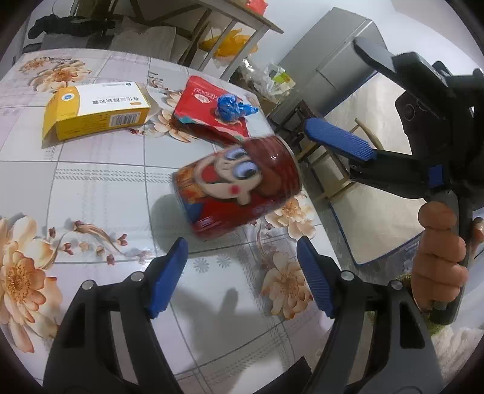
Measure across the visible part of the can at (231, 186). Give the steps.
Real span ~ 8.8 cm
Opposite edges: (183, 209), (295, 158)
Apparent span = sqrt((295 - 183)**2 + (209 - 158)**2) = 123 px
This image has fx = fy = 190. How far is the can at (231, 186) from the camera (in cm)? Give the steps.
Depth = focal length * real span / apparent span = 190 * 8.8 / 123 = 13.6 cm
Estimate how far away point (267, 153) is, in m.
0.130
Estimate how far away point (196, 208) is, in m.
0.124
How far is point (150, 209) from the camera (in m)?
0.154
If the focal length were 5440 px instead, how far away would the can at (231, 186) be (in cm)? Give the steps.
Depth = focal length * real span / apparent span = 5440 * 8.8 / 123 = 389.2 cm
